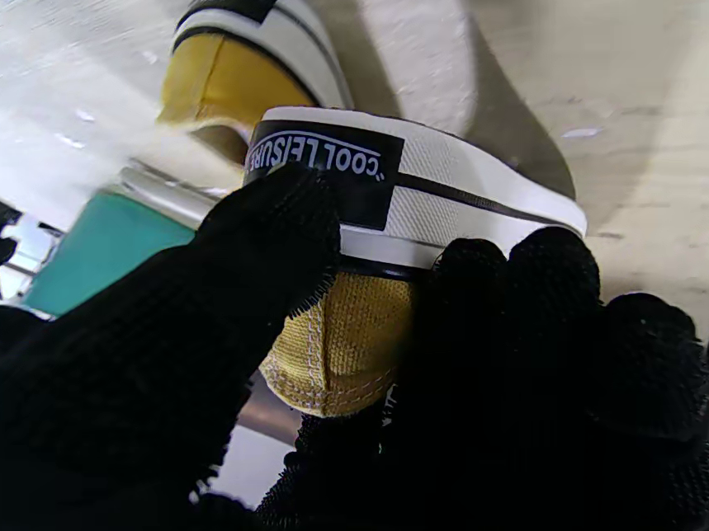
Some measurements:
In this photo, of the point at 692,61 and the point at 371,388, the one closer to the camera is the point at 371,388.
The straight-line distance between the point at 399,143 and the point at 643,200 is 0.161 metres.
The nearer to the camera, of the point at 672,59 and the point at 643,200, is the point at 672,59.
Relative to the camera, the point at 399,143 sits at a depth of 0.124 metres.
